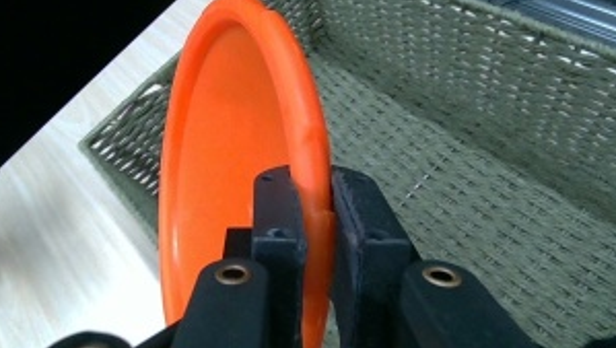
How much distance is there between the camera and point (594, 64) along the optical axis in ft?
0.897

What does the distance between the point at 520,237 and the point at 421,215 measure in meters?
0.070

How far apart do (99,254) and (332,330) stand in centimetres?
25.3

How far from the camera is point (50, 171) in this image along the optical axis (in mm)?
514

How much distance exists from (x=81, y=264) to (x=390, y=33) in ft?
1.230

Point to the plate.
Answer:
(227,128)

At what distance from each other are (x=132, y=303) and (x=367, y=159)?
0.253 meters

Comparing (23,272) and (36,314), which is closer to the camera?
(36,314)

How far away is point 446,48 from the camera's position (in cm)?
35.3

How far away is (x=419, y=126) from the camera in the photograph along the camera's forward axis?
40.1 cm

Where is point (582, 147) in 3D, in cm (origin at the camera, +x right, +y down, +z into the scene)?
(19.2, -1.9, 33.4)

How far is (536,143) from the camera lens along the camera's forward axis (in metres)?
0.366

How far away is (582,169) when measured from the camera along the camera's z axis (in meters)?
0.350

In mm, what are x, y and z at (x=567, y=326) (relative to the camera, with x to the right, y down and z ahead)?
(168, 99, 308)

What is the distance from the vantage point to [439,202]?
36.7 centimetres

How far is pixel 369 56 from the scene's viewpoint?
44.7 centimetres

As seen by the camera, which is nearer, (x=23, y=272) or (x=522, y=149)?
(x=522, y=149)

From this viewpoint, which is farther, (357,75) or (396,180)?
(357,75)
